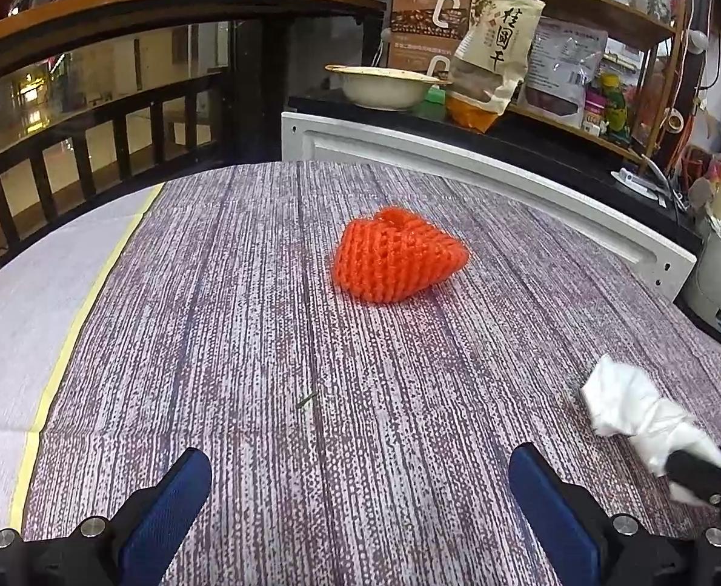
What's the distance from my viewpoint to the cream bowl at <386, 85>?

Roughly 55.9 centimetres.

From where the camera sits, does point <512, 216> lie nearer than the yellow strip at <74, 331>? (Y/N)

N.

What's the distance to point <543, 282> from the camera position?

Roughly 28.4 centimetres.

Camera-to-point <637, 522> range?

Roughly 5.5 centimetres.

